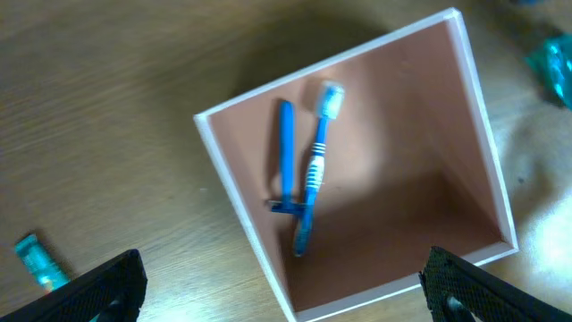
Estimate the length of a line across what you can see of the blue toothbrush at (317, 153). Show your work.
Actual size ≈ 18.5 cm
Endpoints: (294, 250), (335, 82)
Apparent size = √((335 - 294)² + (250 - 82)²) = 173 px
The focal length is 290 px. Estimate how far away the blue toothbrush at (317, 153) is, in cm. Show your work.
Depth = focal length × actual size / apparent size = 290 × 18.5 / 173 = 31.0 cm
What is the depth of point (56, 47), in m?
0.28
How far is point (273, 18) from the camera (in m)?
0.28
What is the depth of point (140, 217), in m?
0.32
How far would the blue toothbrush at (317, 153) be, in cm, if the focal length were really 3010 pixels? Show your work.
Depth = focal length × actual size / apparent size = 3010 × 18.5 / 173 = 321.9 cm
